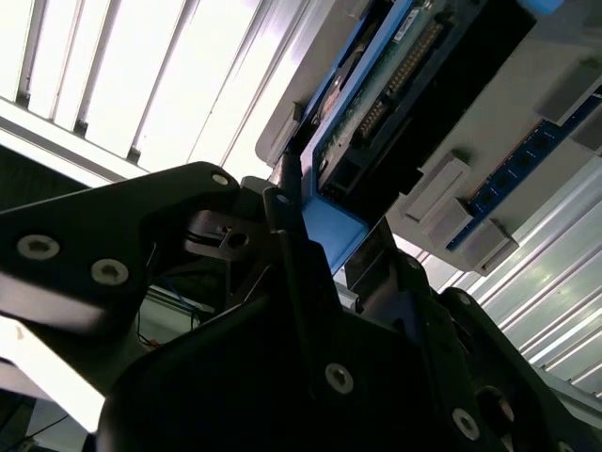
Identify whichever of the spot at pixel (33, 336) and the spot at pixel (122, 77) lies farther from the camera. Probably the spot at pixel (122, 77).
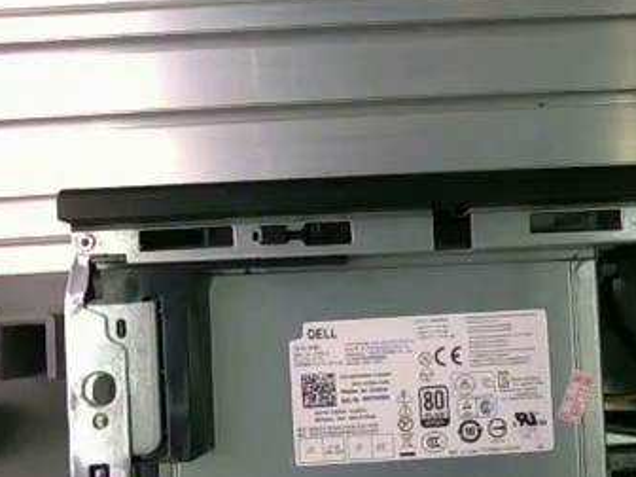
Identify whichever of the spot at pixel (8, 197) and the spot at pixel (80, 434) lies farther from the camera. Probably the spot at pixel (8, 197).
